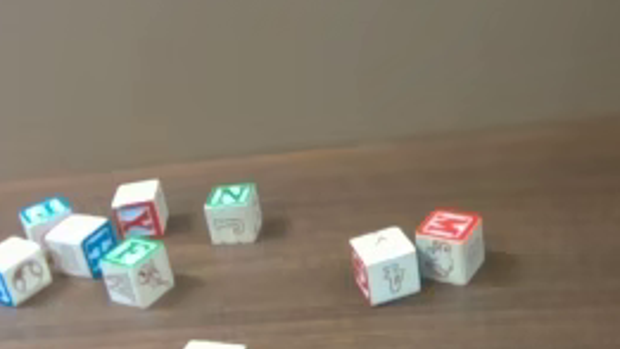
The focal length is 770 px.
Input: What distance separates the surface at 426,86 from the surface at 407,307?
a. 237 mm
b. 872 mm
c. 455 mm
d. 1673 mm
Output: a
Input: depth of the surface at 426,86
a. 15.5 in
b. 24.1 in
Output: b
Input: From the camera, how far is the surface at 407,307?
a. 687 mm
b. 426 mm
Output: b
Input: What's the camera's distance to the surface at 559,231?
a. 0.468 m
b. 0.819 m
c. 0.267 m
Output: a
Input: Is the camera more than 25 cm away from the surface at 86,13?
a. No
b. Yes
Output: b
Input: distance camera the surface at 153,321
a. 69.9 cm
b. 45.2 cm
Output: b
